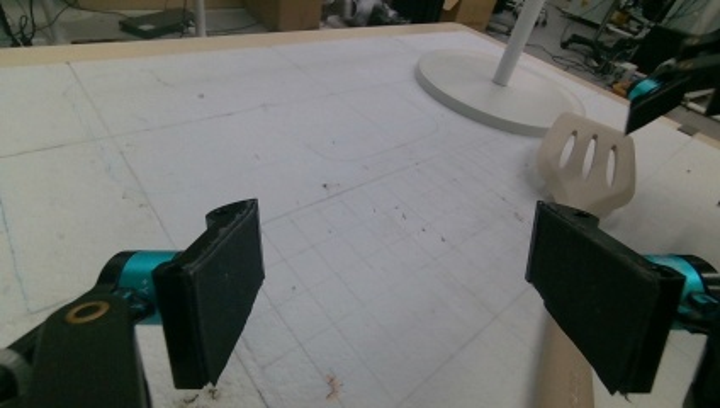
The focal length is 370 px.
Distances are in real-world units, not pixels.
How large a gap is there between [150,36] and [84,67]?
77.08 inches

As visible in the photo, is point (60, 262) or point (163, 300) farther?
point (60, 262)

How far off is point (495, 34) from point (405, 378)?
11.564ft

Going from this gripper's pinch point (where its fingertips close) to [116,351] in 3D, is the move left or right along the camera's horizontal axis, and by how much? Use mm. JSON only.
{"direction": "left", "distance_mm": 43}

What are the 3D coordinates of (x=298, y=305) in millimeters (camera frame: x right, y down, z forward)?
(-32, 52, 189)

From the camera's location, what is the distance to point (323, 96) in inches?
14.45

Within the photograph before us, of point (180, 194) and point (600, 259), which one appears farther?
point (180, 194)

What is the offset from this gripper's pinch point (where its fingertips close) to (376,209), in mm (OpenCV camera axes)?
(1, -3, 141)

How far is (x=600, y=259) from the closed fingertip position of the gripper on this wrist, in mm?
56

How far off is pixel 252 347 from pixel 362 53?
0.405 m

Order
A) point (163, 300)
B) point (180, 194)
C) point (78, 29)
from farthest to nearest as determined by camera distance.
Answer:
point (78, 29), point (180, 194), point (163, 300)

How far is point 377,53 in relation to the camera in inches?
19.09

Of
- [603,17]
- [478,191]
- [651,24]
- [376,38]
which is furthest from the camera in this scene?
[603,17]

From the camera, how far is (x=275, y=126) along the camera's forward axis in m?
0.309

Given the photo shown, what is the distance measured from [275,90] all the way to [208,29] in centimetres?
217.2

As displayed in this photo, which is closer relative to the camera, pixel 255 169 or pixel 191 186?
pixel 191 186

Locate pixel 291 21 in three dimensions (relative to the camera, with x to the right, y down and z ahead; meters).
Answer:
(-0.421, -1.115, 2.239)

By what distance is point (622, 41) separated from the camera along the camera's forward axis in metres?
3.180

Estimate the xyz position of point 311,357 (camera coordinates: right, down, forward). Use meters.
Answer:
(-0.022, 0.071, 0.170)

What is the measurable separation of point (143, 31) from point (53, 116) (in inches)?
80.43

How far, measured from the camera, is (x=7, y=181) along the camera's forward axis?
21.5 centimetres

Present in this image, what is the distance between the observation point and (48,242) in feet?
0.624

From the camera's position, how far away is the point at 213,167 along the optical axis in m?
0.257

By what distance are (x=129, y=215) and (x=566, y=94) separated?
1.618 feet

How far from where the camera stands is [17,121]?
25.6 cm

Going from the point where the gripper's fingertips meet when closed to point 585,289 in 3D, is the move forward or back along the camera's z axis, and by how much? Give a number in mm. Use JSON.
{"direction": "back", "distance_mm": 36}

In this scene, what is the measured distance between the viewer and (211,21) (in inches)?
89.40
